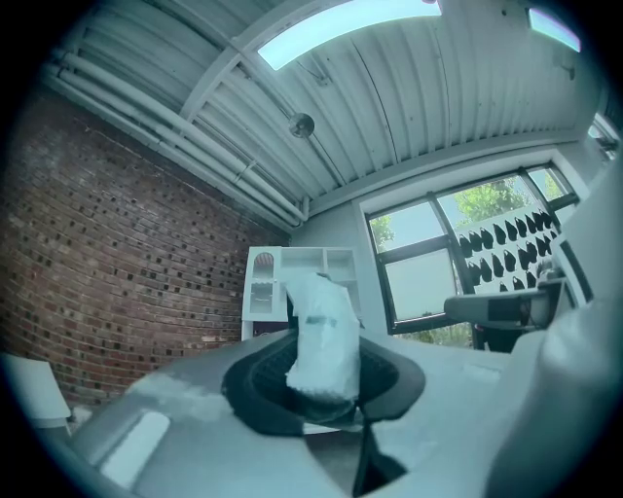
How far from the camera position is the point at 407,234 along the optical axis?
1.61m

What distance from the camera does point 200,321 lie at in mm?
908

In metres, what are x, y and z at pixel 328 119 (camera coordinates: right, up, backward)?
(0.122, 1.204, -1.066)

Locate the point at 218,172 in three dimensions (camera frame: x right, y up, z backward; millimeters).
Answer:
(-890, 729, -1120)

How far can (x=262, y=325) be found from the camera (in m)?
1.37

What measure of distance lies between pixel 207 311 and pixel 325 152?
188.4 centimetres

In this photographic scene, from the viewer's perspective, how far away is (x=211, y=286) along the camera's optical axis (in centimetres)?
107.7

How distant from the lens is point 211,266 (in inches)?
44.20

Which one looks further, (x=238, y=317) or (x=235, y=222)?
(x=235, y=222)

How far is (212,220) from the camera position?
122.1 centimetres

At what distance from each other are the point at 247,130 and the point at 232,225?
3.158 feet

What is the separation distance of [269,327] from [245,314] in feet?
1.73

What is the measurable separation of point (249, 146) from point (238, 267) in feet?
4.18

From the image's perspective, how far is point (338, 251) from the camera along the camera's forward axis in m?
1.36

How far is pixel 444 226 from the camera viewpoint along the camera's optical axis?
1320mm

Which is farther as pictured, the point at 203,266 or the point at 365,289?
the point at 365,289

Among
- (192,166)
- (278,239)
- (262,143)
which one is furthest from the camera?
(278,239)

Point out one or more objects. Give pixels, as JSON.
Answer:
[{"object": "pack", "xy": [318, 335]}, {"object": "shelf", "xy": [291, 281]}]
